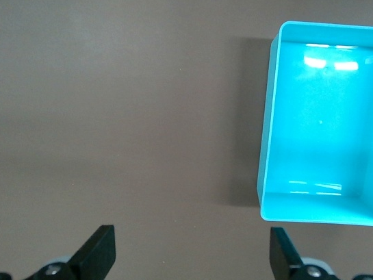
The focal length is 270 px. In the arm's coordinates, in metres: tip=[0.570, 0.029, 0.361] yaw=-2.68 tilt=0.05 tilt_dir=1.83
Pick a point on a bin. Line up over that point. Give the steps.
Bin: at (266, 142)
Where the gripper would land: (206, 136)
Error right in the image ≈ 0.102 m
Error up in the image ≈ 0.001 m
Image right, in the arm's axes = (cos(yaw), sin(yaw)) = (cos(-2.68), sin(-2.68)) = (-0.895, -0.445)
Image up, in the arm's axes = (-sin(yaw), cos(yaw)) = (0.445, -0.895)
Move = error right × image right + error up × image up = 0.102 × (-0.895, -0.445) + 0.001 × (0.445, -0.895) = (-0.091, -0.046) m
Goal = tip + move = (0.570, 0.029) + (-0.091, -0.046) = (0.479, -0.017) m
Distance to move = √((-0.091)² + (-0.046)²) = 0.102 m
Lined up to begin with (within 0.02 m)? 0.102 ≥ 0.02, so no
